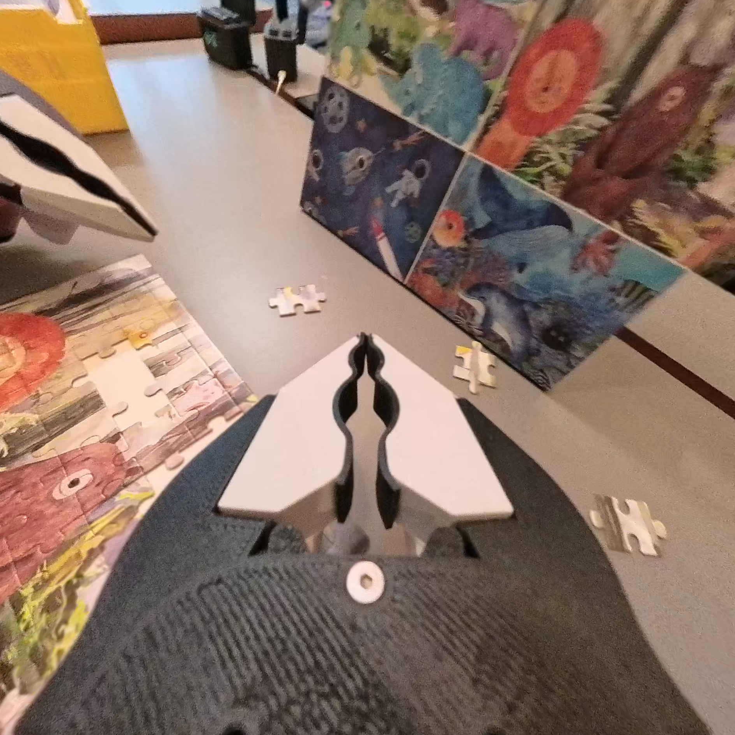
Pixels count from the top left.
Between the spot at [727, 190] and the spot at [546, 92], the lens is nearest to the spot at [727, 190].
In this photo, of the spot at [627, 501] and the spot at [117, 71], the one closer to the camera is the spot at [627, 501].
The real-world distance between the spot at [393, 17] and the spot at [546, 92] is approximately 12cm.
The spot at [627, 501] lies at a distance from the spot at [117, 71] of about 79cm.
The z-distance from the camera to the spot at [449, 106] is 21cm.
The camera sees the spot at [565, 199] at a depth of 19cm.
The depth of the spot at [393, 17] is 21cm.
